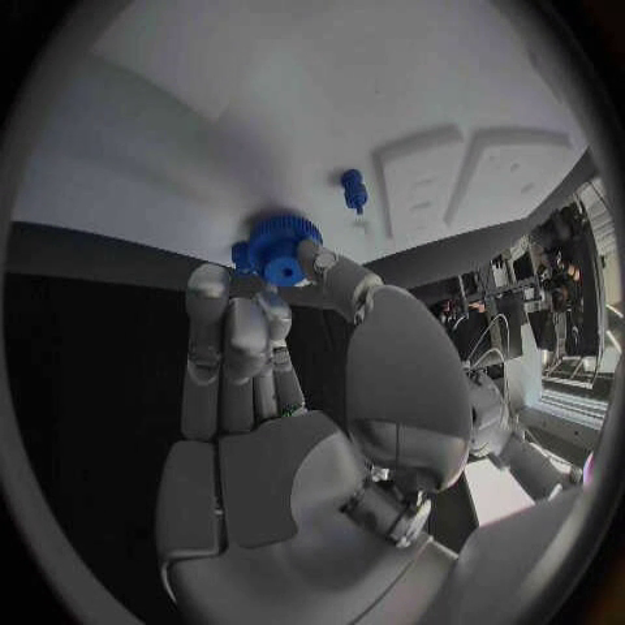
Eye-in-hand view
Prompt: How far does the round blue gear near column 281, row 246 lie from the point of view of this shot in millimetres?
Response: 119 mm

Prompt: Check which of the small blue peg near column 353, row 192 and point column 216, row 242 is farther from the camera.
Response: point column 216, row 242

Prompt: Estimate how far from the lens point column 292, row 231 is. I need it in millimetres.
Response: 116 mm

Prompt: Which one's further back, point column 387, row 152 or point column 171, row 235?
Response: point column 171, row 235

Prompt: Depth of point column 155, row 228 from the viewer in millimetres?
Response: 91 mm

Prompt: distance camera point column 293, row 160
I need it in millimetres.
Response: 78 mm

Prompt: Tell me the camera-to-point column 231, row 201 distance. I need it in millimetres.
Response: 95 mm

